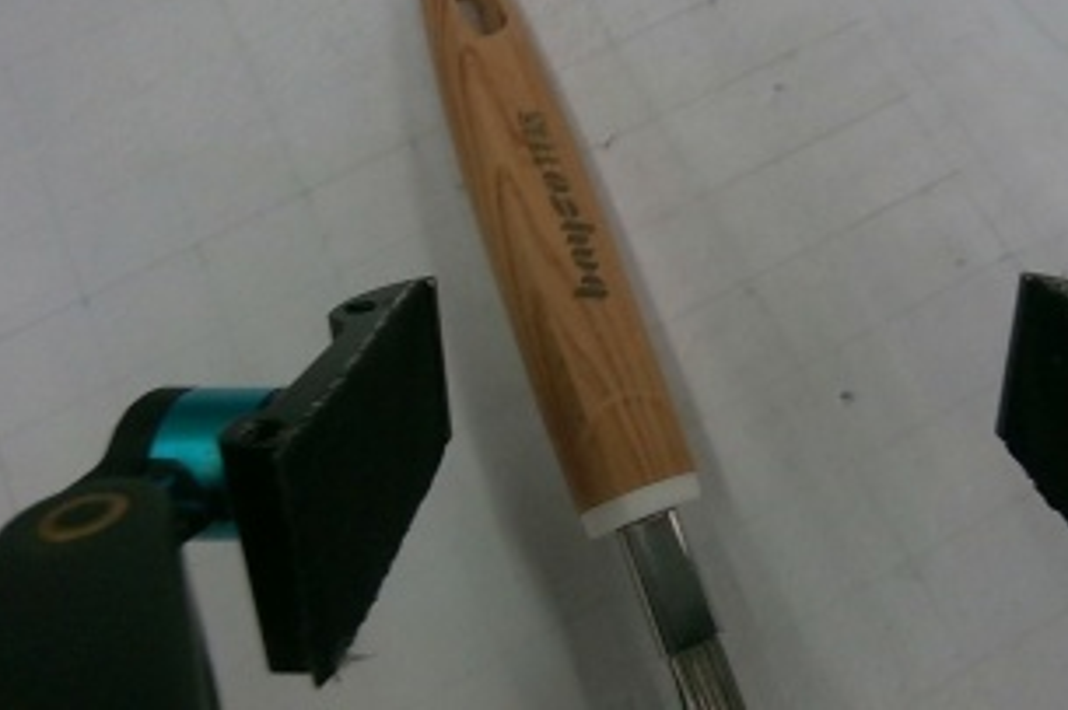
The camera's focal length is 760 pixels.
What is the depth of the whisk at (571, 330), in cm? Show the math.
Real size ≈ 2.1 cm
Endpoints: (519, 349), (638, 306)
Size in pixels = sqrt((638 - 519)^2 + (349 - 306)^2) = 127 px
Depth = focal length * real size / size in pixels = 760 * 2.1 / 127 = 12.6 cm
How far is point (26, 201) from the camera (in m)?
0.156
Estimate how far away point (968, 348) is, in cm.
14.3
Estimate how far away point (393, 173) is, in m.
0.155
